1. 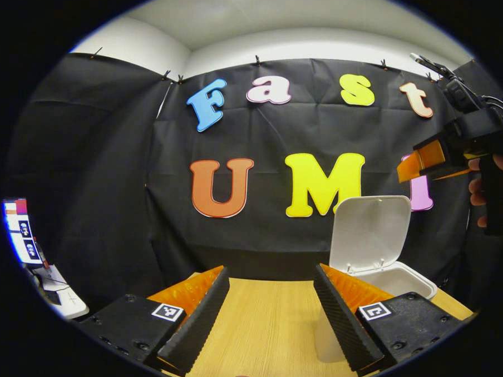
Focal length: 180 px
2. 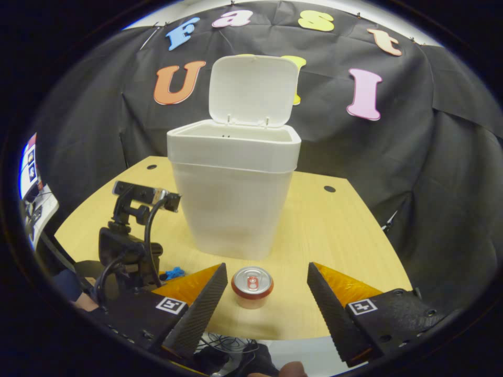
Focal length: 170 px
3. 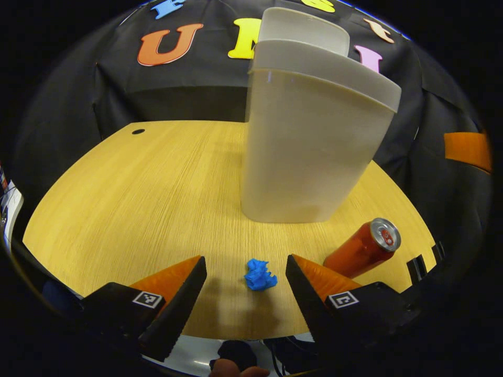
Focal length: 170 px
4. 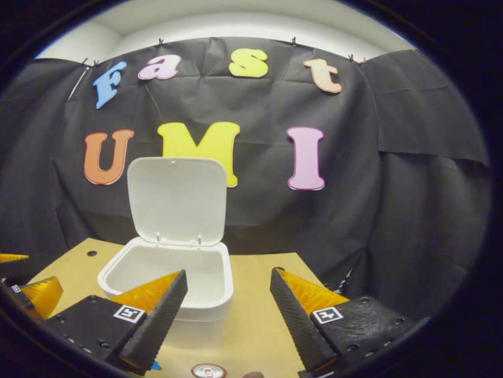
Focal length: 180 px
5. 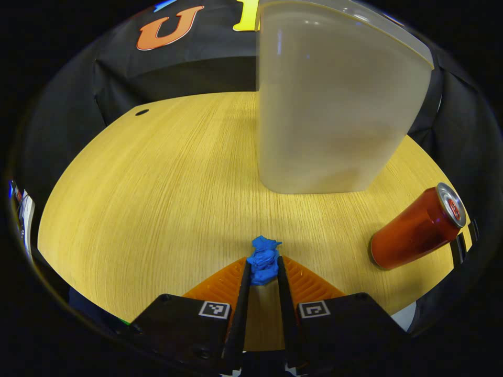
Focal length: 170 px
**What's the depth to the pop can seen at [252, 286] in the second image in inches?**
It's roughly 8.0 inches from the lens.

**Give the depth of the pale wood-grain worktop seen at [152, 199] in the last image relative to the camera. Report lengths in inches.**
7.6 inches or so.

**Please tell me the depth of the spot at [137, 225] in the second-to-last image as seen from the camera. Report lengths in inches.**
Around 11.3 inches.

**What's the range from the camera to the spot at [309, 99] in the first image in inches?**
It's about 28.2 inches away.

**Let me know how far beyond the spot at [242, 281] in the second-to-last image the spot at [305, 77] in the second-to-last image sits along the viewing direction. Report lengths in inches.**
The gap is 4.1 inches.

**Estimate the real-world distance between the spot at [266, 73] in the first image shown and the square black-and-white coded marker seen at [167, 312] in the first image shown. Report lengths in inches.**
About 42.7 inches, straight-line.

